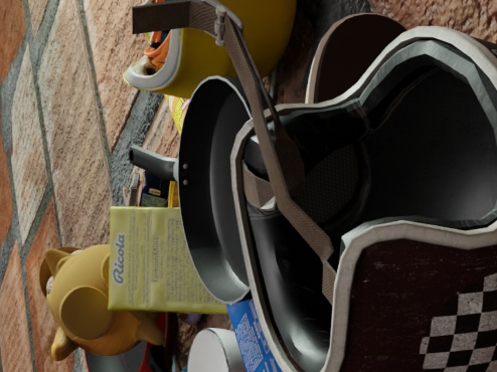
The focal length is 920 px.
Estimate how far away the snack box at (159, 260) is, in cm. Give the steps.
Opposite edges: (108, 305), (225, 305)
True span ~ 13.1 cm
Span in the image = 225 - 108 = 117 px
Depth = focal length * true span / span in the image = 920 * 13.1 / 117 = 103.0 cm
